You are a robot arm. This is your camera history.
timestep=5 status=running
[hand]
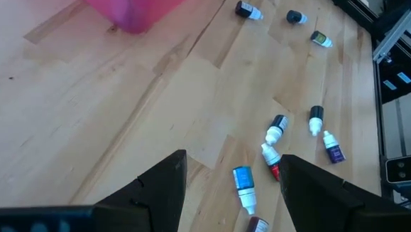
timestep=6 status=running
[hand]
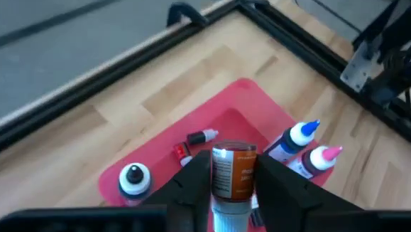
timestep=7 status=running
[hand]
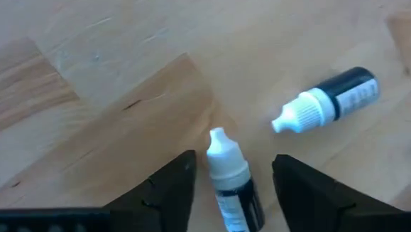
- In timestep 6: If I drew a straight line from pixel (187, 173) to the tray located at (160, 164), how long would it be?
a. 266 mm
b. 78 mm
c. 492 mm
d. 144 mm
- a. 266 mm
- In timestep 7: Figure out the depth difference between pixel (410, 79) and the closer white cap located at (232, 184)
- 28 mm
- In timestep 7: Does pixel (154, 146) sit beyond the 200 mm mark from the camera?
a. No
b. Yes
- a. No
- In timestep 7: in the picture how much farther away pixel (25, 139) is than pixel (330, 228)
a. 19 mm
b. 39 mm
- b. 39 mm
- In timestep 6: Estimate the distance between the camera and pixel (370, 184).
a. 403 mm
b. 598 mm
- a. 403 mm
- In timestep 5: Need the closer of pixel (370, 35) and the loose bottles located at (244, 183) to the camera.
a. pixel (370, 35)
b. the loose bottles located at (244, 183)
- b. the loose bottles located at (244, 183)
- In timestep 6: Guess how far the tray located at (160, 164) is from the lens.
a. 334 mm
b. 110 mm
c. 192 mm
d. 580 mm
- a. 334 mm
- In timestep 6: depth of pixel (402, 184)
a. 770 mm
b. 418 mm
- b. 418 mm
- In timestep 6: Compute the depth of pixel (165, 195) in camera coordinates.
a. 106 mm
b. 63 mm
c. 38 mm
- b. 63 mm
